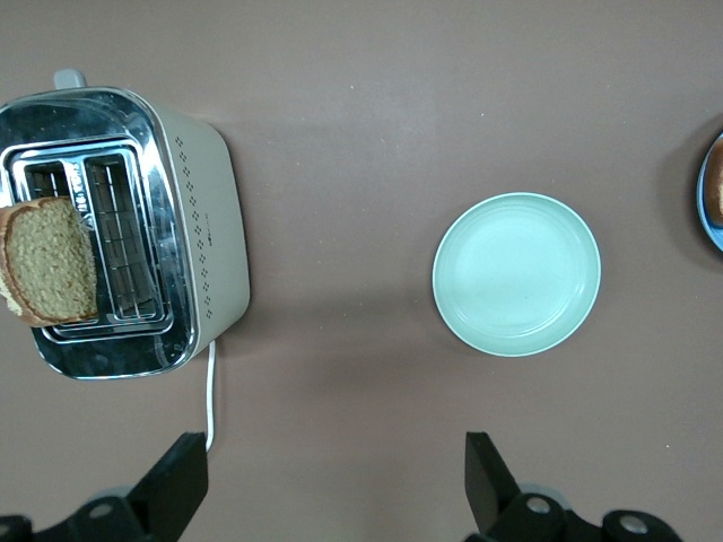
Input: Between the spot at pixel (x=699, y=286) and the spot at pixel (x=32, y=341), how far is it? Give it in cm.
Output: about 86.6 cm
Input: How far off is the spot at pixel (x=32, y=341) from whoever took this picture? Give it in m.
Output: about 0.583 m
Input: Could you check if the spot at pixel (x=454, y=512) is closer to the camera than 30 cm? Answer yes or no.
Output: no
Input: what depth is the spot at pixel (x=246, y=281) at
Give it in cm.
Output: about 52.9 cm
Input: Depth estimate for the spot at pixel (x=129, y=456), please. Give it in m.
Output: about 0.606 m
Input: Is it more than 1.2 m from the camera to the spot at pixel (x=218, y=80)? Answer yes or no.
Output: no
